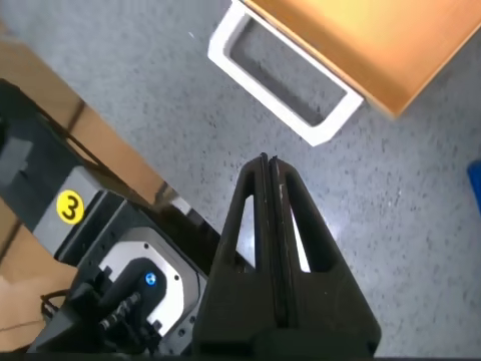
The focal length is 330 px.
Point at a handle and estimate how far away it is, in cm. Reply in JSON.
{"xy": [317, 134], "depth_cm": 28.1}
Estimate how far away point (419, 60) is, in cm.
27.5
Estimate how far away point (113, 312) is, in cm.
45.9
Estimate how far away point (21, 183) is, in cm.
49.1
